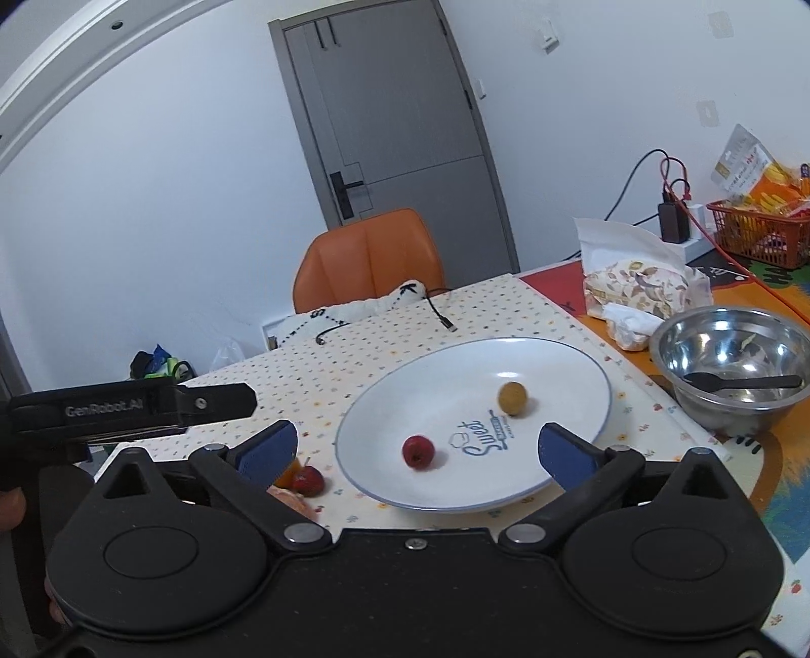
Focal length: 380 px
small yellow-brown fruit pixel - (513, 399)
white plate (x, y) - (568, 369)
steel bowl pixel - (731, 364)
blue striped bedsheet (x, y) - not in frame
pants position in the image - pants not visible
